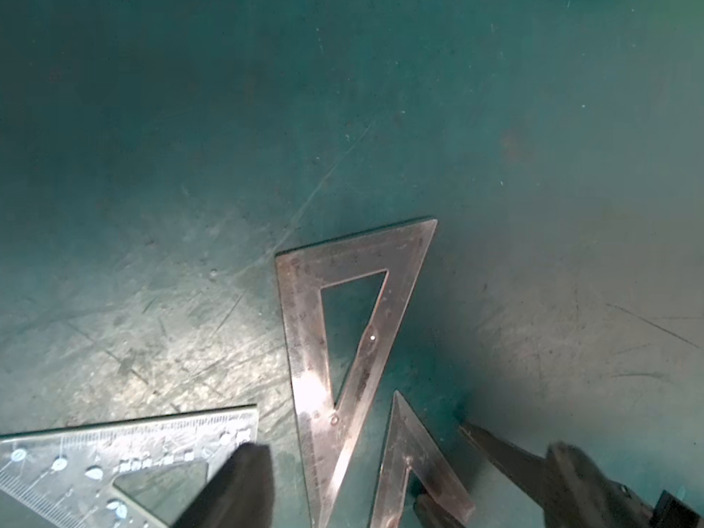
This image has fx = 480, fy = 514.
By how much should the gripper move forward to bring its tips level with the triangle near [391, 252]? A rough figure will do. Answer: Around 0.11m forward.
